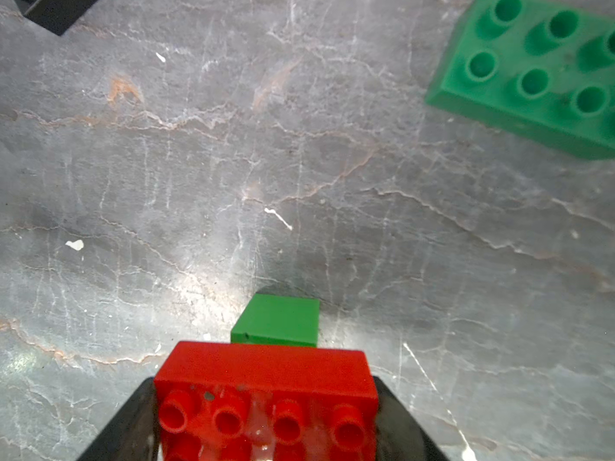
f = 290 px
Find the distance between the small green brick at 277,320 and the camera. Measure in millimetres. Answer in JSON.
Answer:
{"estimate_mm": 120}
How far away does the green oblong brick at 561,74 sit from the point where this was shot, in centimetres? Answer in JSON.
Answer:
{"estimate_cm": 10.5}
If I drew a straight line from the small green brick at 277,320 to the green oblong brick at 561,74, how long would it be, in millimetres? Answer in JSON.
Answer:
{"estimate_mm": 123}
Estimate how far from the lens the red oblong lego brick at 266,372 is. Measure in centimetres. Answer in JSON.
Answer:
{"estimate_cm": 8.6}
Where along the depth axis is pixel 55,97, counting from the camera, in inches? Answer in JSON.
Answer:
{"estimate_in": 5.3}
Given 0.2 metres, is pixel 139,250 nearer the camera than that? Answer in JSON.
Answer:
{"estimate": true}
